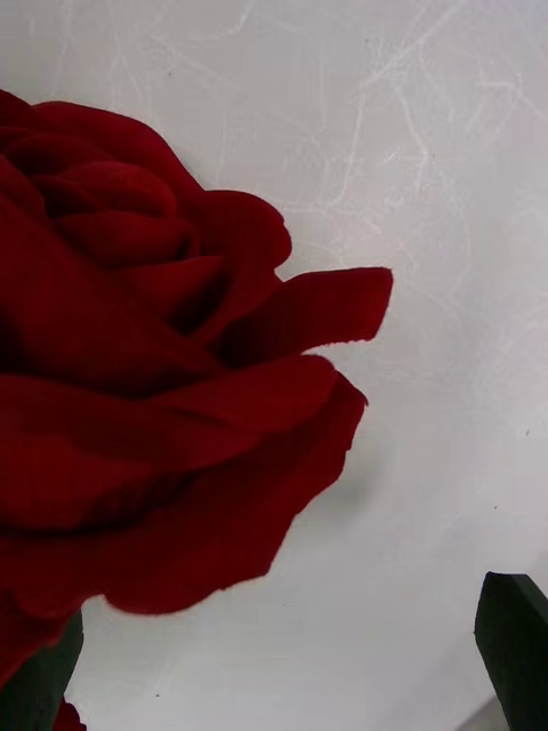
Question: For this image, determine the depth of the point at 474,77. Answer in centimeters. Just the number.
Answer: 9.0

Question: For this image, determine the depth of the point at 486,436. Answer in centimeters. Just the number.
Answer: 13.1

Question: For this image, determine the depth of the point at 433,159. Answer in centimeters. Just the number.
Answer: 9.6

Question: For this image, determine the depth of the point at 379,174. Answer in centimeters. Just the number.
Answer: 9.5

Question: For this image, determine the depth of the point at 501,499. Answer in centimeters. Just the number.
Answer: 14.4

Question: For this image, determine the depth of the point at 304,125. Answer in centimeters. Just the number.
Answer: 8.9

